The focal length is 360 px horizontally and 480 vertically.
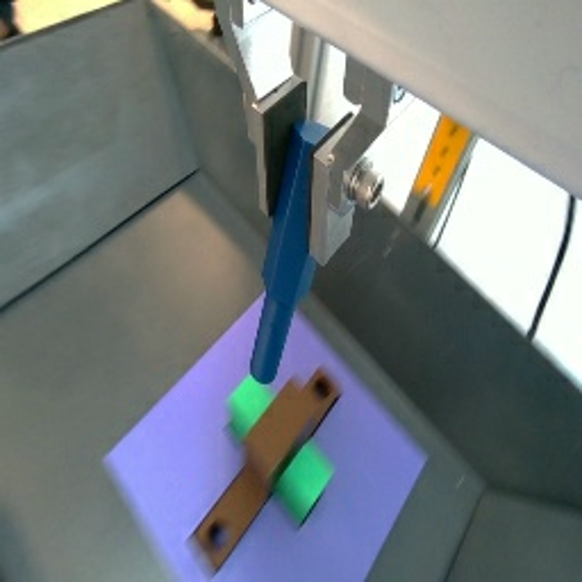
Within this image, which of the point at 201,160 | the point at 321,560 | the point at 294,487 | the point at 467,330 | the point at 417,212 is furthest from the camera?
the point at 201,160

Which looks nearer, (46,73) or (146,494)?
(146,494)

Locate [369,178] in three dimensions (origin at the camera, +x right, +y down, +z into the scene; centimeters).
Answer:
(2.7, -2.7, 11.2)

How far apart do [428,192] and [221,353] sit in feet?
0.90

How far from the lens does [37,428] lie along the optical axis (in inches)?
15.48

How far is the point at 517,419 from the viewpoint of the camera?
0.37 metres

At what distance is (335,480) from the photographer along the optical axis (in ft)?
1.16

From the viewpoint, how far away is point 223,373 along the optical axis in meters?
0.39

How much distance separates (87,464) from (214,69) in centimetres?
41.5

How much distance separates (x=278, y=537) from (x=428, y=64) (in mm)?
331

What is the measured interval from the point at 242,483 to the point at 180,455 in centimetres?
6.5

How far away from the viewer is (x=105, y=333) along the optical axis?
45.1 centimetres

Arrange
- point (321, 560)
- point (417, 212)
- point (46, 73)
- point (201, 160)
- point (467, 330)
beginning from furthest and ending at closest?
1. point (201, 160)
2. point (46, 73)
3. point (417, 212)
4. point (467, 330)
5. point (321, 560)

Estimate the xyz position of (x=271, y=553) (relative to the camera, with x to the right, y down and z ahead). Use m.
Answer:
(-0.012, 0.179, 0.319)

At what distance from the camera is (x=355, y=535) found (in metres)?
0.33

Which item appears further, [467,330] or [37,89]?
[37,89]

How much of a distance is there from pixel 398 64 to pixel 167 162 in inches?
21.47

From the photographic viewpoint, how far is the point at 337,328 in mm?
492

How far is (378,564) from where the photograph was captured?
0.37 m

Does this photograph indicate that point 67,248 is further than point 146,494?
Yes

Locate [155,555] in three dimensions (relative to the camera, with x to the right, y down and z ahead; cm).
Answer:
(-13.0, 20.1, 35.4)

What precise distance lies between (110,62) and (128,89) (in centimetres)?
3.5

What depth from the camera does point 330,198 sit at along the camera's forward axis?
0.396 ft
